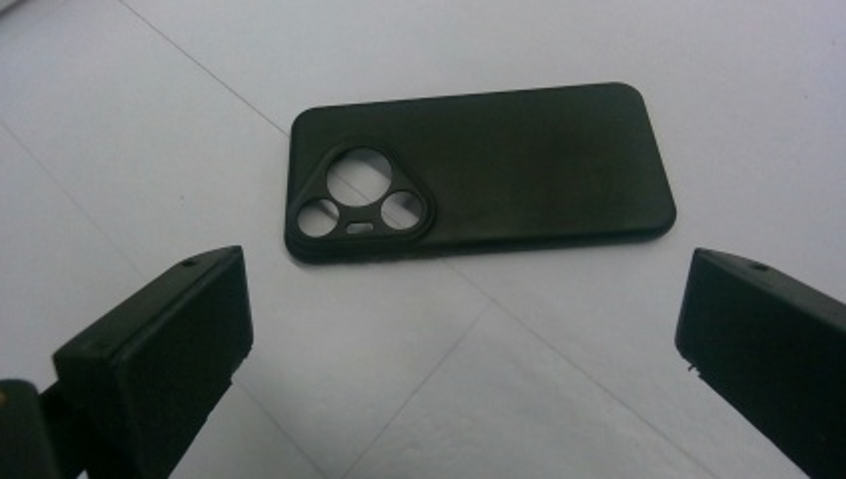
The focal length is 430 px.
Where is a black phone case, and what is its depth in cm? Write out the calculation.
Pixel: (529, 168)
Opposite edges: (287, 188), (659, 158)
Size in the image = √((659 − 287)² + (188 − 158)²) = 373 px
True size ≈ 16.4 cm
Depth = focal length × true size ÷ size in the image = 430 × 16.4 ÷ 373 = 18.9 cm
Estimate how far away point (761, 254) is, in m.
0.177
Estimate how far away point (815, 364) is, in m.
0.065
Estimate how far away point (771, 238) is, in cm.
18.0
